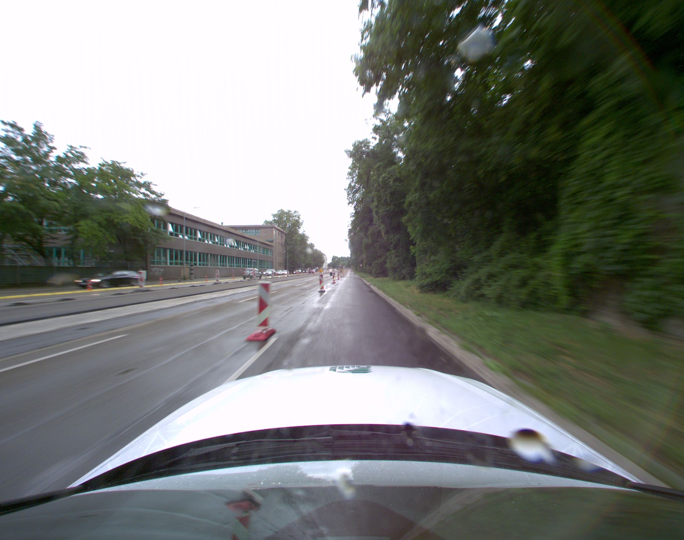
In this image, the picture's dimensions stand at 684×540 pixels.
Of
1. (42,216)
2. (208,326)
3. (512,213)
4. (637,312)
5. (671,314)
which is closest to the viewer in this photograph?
(671,314)

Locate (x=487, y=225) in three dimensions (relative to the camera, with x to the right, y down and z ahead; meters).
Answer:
(6.12, -1.86, 11.09)

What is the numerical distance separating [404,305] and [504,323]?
416 centimetres

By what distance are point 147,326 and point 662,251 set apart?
448 inches

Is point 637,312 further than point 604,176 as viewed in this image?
No

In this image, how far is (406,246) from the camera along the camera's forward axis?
2195 cm

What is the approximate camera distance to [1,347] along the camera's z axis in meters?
5.08

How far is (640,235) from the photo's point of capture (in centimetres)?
478

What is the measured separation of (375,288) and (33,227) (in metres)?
26.7

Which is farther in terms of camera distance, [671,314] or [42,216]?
[42,216]

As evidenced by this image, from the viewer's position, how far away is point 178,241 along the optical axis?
130 ft

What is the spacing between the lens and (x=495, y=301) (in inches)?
323

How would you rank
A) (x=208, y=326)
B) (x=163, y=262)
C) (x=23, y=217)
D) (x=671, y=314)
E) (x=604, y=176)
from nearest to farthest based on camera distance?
(x=671, y=314), (x=604, y=176), (x=208, y=326), (x=23, y=217), (x=163, y=262)

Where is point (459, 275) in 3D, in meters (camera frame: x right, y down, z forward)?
(5.73, 0.36, 13.03)

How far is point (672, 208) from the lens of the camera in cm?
451

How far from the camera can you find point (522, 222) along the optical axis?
10.8 m

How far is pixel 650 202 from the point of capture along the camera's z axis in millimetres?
4726

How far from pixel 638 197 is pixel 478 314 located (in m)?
3.82

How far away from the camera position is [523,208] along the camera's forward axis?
1095 cm

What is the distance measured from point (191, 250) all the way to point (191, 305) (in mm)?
37237

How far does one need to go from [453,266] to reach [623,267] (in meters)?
7.72

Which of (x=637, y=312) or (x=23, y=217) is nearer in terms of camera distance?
(x=637, y=312)

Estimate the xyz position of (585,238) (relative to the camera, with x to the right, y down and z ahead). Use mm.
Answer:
(5242, -647, 5612)
